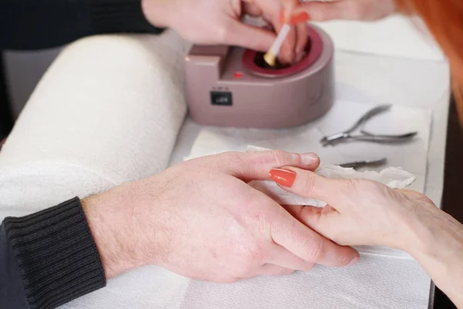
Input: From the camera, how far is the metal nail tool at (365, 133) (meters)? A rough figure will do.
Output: 0.80 meters
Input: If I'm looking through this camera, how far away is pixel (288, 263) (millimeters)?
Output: 670 millimeters
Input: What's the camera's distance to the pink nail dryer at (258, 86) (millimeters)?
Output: 800 millimeters
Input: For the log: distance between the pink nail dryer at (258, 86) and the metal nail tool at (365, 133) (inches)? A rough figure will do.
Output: 5 inches
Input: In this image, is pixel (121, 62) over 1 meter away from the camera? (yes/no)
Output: no
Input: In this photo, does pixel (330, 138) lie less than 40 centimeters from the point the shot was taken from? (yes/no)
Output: no
